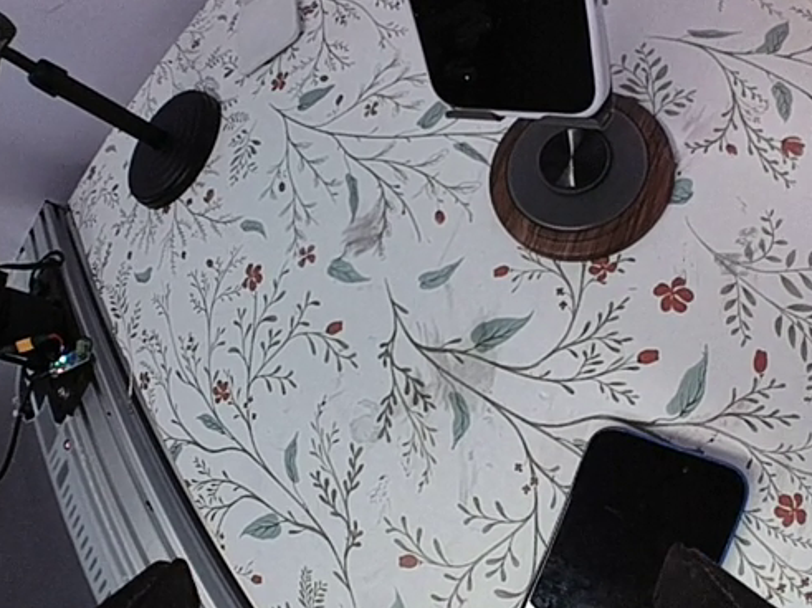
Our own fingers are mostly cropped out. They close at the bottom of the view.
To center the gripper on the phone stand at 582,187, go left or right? right
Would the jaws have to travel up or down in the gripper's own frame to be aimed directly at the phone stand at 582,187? up
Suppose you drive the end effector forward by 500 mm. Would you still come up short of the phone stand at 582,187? no
